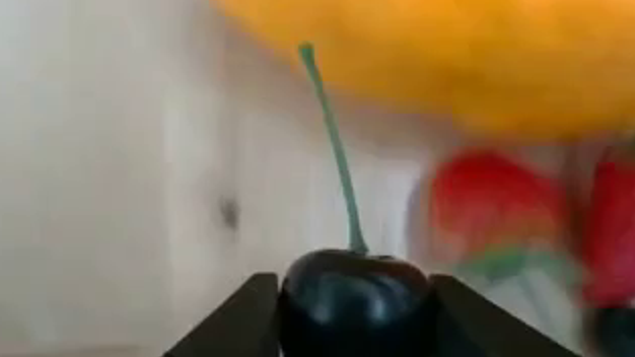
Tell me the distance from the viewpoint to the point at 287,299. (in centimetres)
9.4
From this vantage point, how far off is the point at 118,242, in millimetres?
132
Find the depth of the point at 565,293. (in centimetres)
14.5
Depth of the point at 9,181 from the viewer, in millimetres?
129
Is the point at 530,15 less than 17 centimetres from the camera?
yes
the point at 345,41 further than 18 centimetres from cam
no
